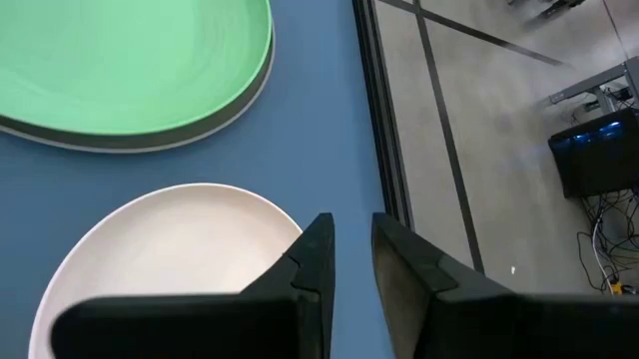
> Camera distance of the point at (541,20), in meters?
2.991m
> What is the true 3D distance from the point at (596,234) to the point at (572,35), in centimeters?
210.6cm
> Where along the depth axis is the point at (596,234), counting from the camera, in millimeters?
2394mm
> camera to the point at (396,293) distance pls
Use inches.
3.1in
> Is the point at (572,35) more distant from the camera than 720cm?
nope
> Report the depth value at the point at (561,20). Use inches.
125.6in
